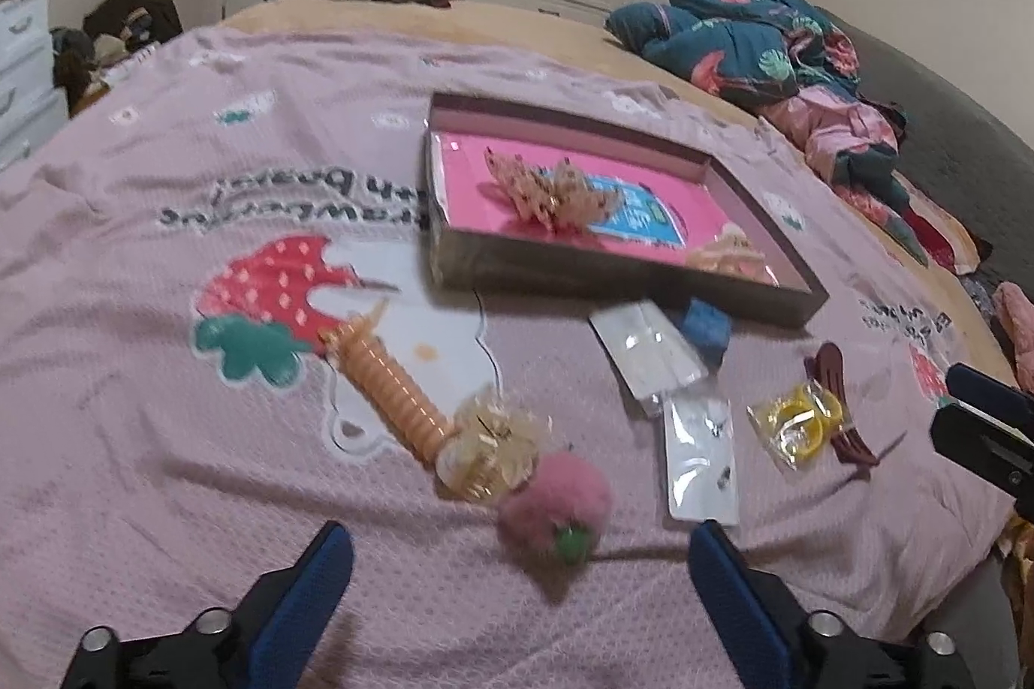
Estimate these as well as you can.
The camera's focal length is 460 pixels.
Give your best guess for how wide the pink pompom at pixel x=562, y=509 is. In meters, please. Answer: 0.031 m
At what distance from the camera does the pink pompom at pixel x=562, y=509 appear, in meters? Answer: 0.148 m
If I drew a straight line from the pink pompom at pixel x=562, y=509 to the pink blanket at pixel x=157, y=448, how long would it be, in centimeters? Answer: 15.9 cm
